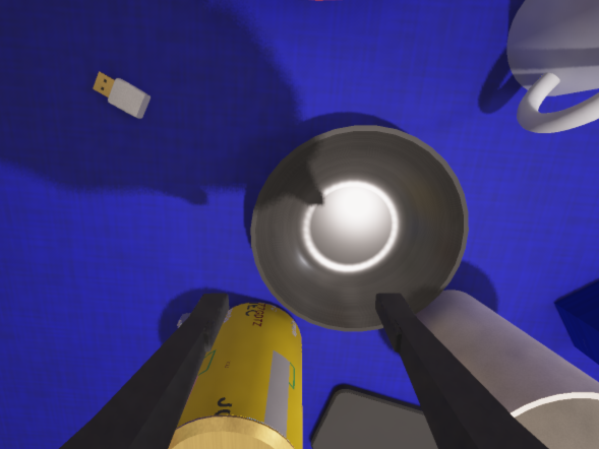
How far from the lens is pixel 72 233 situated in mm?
225

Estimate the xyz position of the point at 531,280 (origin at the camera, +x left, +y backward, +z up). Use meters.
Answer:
(-0.182, -0.236, -0.044)

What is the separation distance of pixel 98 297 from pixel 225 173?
5.89 inches

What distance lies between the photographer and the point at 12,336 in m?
0.250

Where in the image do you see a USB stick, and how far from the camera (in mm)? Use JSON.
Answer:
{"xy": [122, 94], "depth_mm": 190}

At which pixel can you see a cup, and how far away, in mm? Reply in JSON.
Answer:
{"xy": [531, 381], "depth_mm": 138}

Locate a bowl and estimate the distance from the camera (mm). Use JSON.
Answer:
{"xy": [358, 226], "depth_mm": 219}

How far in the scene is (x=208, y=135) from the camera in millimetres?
205

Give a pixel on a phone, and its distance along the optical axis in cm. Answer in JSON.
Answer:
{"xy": [374, 431], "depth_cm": 26.7}

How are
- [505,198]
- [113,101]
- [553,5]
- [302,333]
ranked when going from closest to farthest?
[553,5]
[113,101]
[505,198]
[302,333]

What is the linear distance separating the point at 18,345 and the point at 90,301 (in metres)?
0.083

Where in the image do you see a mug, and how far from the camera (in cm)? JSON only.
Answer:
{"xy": [567, 51], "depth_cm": 15.3}

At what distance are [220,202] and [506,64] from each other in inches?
8.40

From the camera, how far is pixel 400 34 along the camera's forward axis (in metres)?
0.189

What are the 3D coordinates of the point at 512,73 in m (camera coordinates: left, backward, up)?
(-0.138, -0.195, 0.098)

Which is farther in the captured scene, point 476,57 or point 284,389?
point 476,57

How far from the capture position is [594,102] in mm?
130

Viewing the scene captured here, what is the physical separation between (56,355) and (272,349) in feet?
0.683

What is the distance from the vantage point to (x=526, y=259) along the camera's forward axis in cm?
23.1

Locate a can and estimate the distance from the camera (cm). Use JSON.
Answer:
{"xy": [245, 396], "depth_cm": 15.0}

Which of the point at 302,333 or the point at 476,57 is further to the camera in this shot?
the point at 302,333

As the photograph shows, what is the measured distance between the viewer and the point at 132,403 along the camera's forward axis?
0.213 feet

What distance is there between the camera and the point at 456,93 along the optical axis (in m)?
0.198
